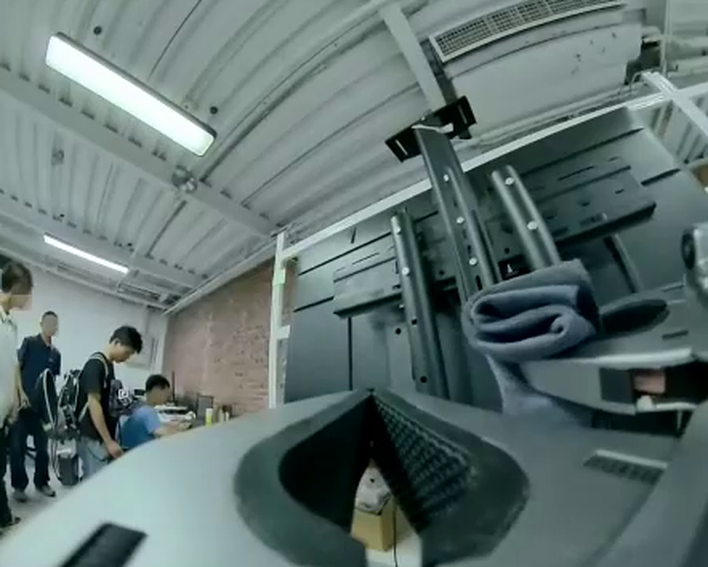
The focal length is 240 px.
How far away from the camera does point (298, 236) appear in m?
2.334

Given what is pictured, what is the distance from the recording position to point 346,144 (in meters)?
1.710

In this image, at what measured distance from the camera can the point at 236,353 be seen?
2.436m

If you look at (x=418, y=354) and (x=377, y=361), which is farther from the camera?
(x=377, y=361)

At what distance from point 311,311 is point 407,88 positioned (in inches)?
60.80

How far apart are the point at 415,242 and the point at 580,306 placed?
1.118 ft

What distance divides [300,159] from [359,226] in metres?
1.453

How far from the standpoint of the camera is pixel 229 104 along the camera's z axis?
4.339 feet

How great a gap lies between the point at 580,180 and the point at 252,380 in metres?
2.540

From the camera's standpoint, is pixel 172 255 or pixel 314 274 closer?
pixel 314 274

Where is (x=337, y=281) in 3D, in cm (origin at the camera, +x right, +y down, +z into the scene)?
(-4.1, -0.6, 58.1)

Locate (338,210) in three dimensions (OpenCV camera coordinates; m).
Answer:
(-0.140, -0.656, 2.122)

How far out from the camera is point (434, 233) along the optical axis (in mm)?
446

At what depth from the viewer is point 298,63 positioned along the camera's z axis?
1.124m

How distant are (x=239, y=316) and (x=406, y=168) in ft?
7.485

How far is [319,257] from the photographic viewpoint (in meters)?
0.804

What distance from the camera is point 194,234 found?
2647 millimetres

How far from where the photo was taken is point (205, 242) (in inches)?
110.71

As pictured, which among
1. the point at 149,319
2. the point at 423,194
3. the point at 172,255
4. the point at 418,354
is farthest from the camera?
the point at 149,319

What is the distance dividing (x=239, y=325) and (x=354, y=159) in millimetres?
2072

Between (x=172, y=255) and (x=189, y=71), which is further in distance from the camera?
(x=172, y=255)

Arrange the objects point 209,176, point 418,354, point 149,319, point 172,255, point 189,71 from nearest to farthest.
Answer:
point 418,354 → point 189,71 → point 209,176 → point 172,255 → point 149,319

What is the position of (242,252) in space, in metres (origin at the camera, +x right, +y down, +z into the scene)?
(-1.391, -0.380, 2.879)
